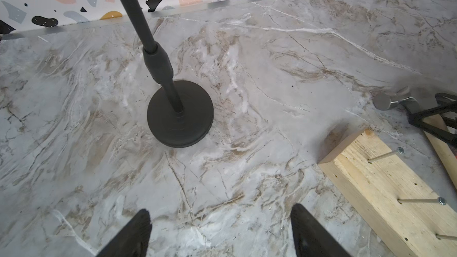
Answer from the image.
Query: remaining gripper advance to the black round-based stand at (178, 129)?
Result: 17.7 centimeters
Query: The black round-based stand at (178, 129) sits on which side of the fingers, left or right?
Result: left
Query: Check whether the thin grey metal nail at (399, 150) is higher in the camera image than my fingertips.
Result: yes
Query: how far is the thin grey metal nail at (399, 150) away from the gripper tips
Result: 22.6 centimeters
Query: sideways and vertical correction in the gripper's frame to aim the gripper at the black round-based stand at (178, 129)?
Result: 5.6 centimeters left, 5.0 centimeters down
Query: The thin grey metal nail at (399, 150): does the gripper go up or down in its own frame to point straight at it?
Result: down
